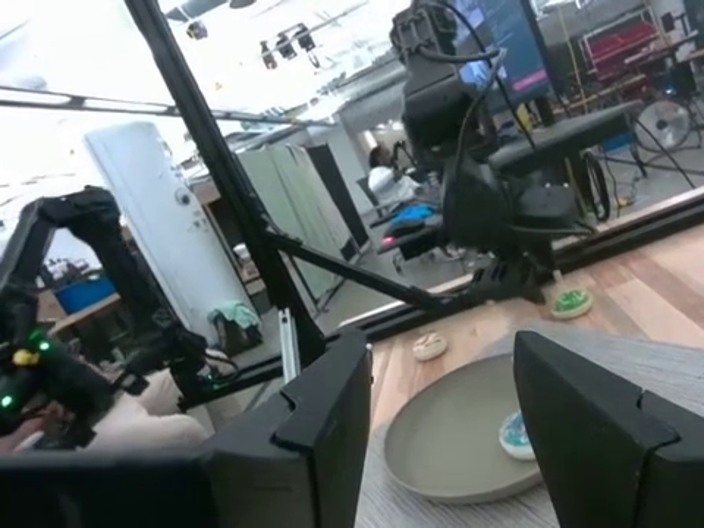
> I want to know how far point [473, 101] is from the camera.
45.1 centimeters
> Check whether point [141, 203] lies at a greater depth than point [622, 480]. Answer yes or no.
Yes
> Find which of point [550, 503] and point [257, 121] lies farther from the camera.
Point [257, 121]
> how much further back is point [691, 46] compared to point [493, 297]
338.1 centimeters
